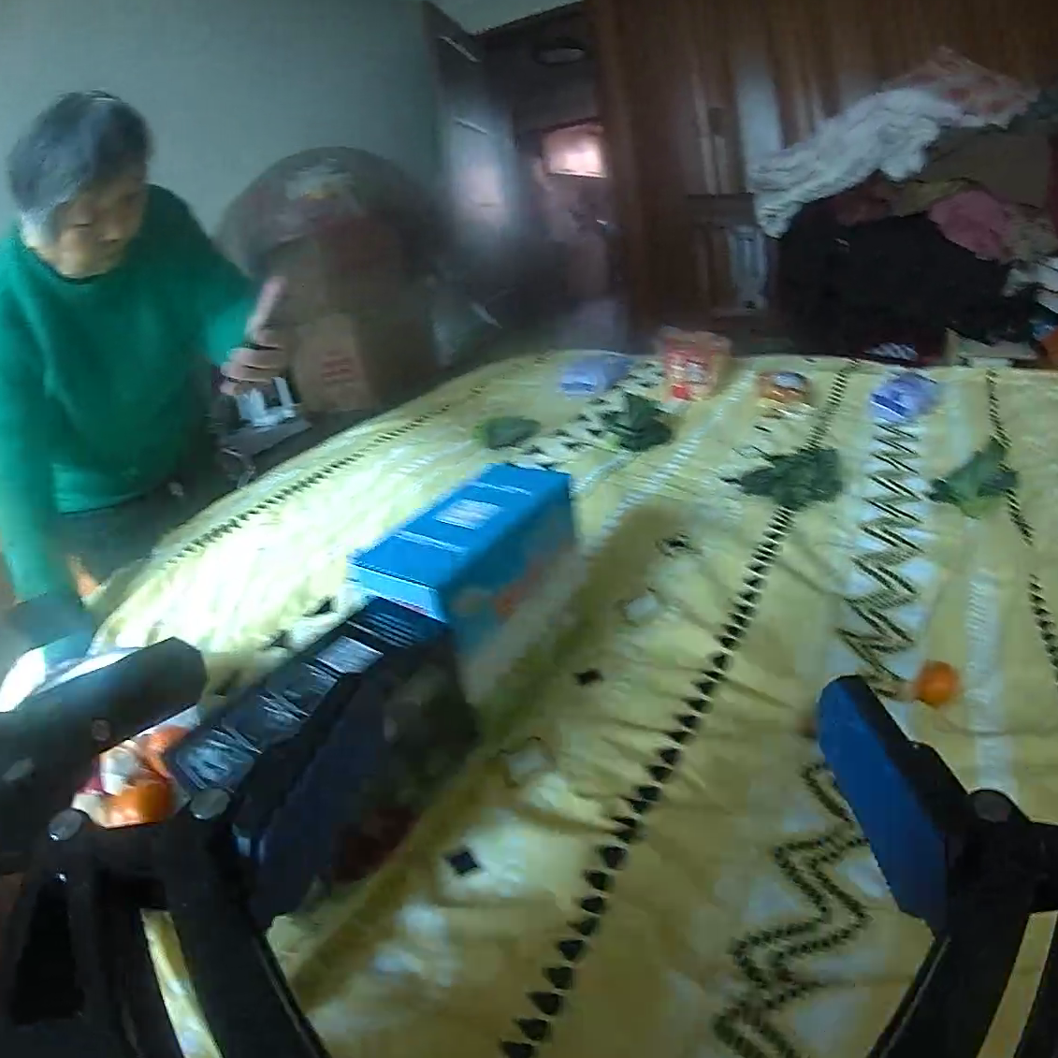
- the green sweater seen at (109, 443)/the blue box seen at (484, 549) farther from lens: green sweater
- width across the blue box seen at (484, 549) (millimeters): 103
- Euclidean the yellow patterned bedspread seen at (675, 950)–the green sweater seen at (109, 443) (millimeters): 906
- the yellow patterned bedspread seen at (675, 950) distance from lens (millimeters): 254
